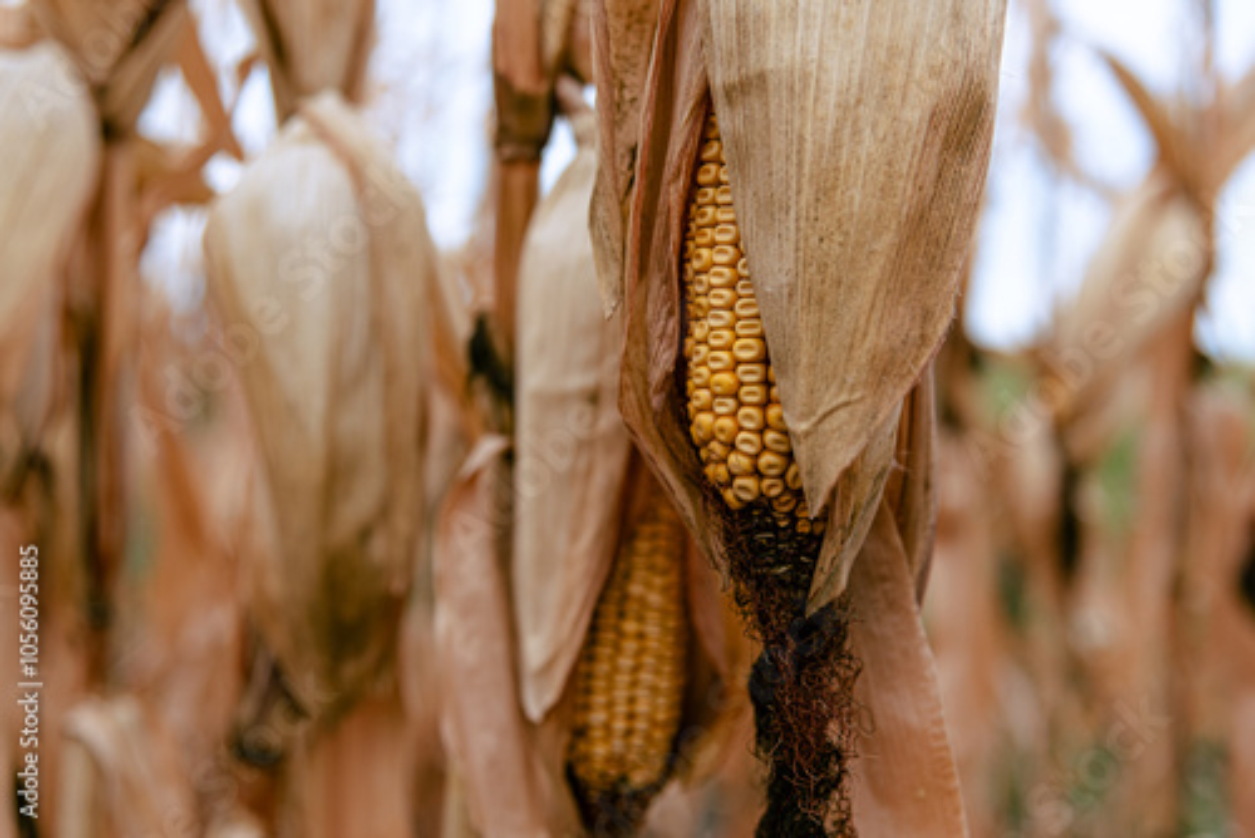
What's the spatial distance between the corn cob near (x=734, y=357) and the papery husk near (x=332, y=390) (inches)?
roughly 9.0 in
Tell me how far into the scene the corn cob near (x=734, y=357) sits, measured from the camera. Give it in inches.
roughly 20.2 in
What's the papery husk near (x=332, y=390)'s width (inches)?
roughly 2.7 in
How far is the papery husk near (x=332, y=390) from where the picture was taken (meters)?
roughly 0.692 m
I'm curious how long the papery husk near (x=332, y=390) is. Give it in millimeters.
roughly 231 mm
